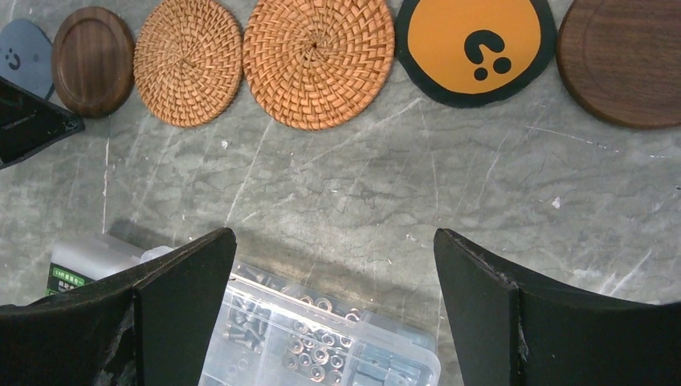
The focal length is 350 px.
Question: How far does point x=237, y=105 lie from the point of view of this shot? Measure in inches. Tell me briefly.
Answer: I'd say 10.1 inches.

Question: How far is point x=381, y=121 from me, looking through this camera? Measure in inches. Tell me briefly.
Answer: I'd say 8.8 inches.

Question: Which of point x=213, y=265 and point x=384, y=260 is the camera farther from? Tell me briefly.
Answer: The more distant is point x=384, y=260.

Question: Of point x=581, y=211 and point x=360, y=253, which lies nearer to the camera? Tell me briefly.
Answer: Point x=581, y=211 is nearer the lens.

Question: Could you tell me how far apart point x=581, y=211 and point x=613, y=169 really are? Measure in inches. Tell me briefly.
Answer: It comes to 1.1 inches.

